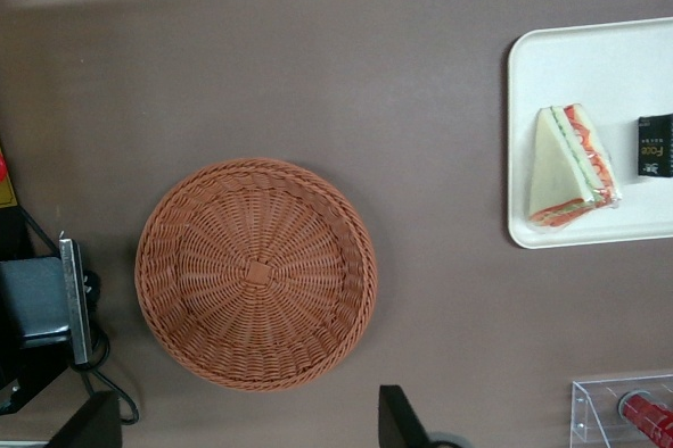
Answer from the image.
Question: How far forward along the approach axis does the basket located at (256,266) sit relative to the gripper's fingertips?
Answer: Roughly 40.9 centimetres.

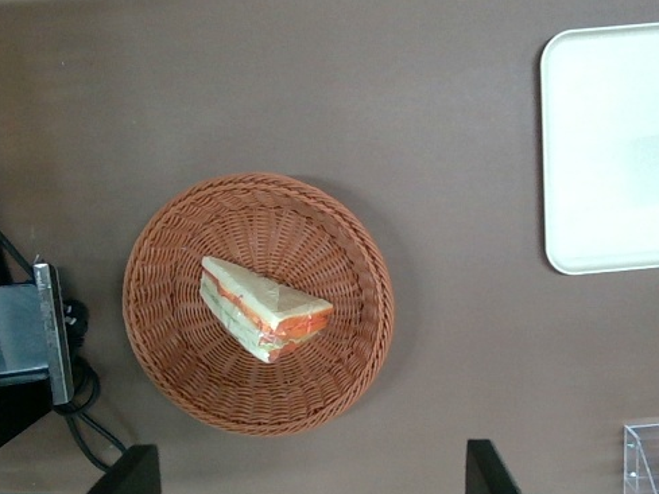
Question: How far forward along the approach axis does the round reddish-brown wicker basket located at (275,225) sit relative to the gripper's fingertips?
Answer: Roughly 43.3 centimetres.

